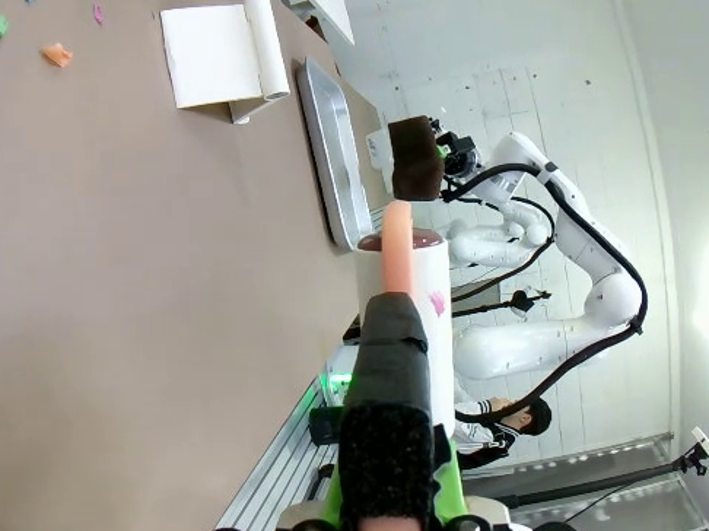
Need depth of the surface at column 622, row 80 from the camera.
roughly 148.8 in
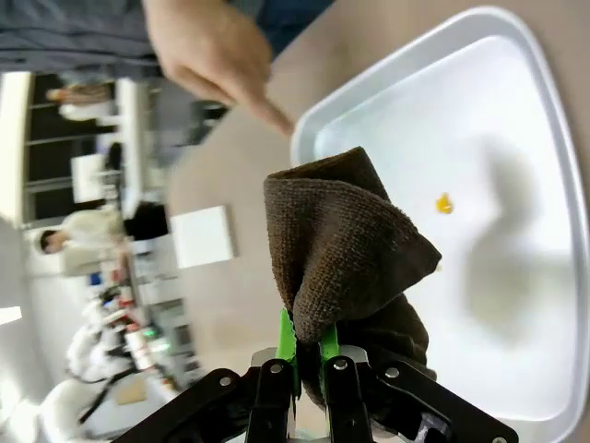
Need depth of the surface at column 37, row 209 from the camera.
roughly 198.7 in
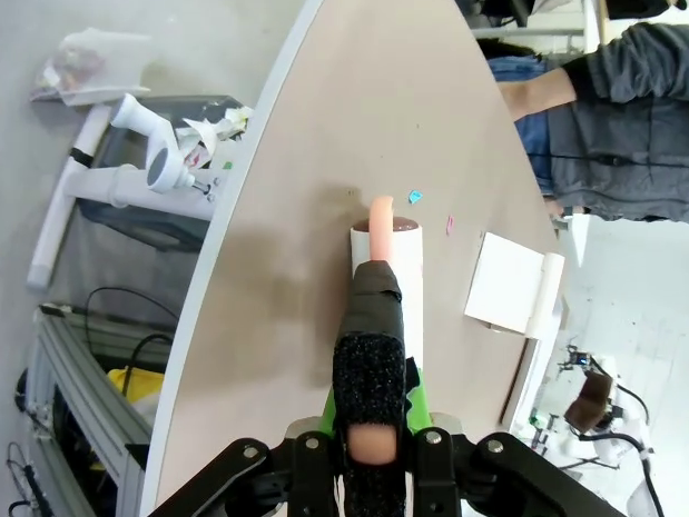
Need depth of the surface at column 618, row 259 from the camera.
roughly 141.8 in
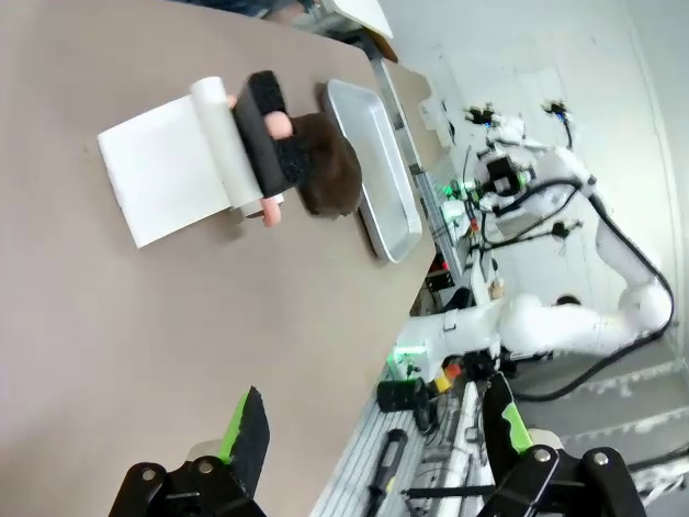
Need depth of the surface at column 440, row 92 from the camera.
roughly 146.7 in
